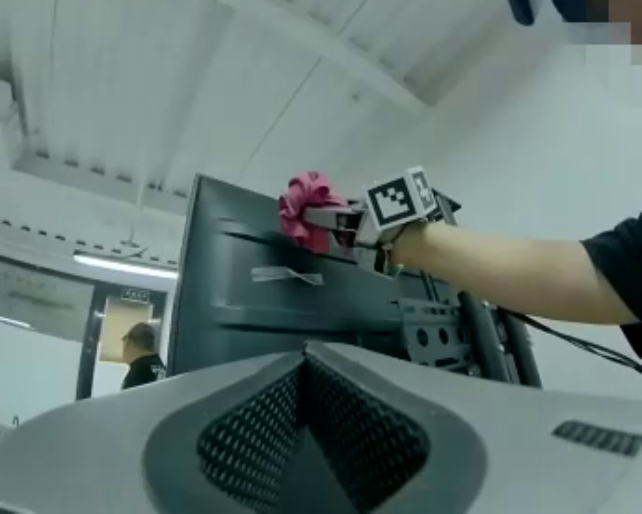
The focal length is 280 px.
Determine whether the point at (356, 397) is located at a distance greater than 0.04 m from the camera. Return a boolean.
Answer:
true
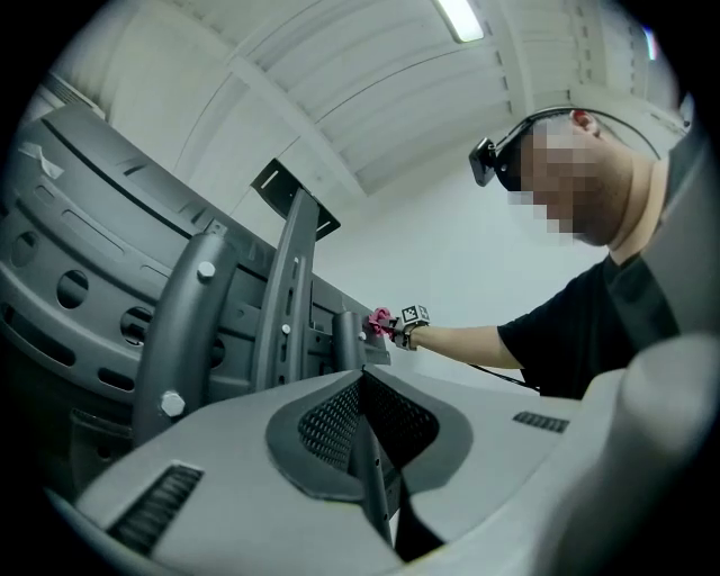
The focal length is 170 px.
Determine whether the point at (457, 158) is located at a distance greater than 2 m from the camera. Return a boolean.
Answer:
false
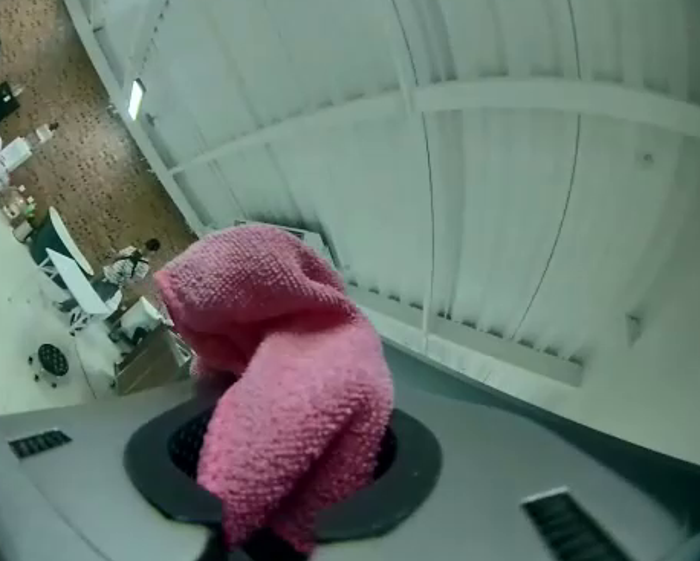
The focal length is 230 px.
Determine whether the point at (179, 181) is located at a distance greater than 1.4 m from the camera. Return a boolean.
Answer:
true
